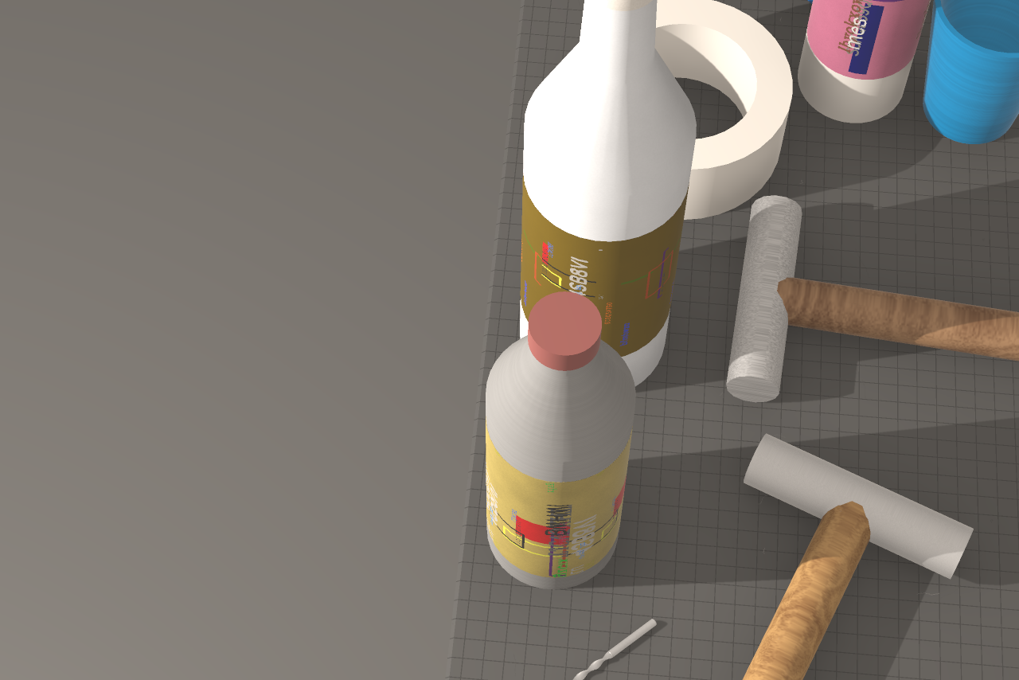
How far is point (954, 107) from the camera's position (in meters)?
1.083

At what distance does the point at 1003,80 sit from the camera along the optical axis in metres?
1.046

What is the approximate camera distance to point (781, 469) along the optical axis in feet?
3.229

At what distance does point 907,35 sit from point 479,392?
292 mm

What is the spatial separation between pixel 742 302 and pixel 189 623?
35.65 inches

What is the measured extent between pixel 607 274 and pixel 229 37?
127.5cm

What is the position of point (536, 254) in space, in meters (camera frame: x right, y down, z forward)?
(0.013, -0.040, 0.941)

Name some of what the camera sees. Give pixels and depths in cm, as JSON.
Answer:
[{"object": "bottle", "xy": [557, 446], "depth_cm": 85.2}]

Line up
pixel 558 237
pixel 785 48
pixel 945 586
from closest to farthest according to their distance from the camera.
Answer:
pixel 558 237
pixel 945 586
pixel 785 48

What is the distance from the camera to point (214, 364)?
1.928 metres

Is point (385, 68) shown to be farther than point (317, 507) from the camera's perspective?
Yes

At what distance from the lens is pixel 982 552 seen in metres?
0.991

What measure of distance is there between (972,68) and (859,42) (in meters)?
0.060

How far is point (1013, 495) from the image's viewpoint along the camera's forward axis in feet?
3.300

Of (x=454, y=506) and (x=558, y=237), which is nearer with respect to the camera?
(x=558, y=237)

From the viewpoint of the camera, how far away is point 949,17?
1.088 metres

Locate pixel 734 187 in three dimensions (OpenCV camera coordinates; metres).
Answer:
(0.119, -0.081, 1.069)

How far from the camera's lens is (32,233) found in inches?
78.71
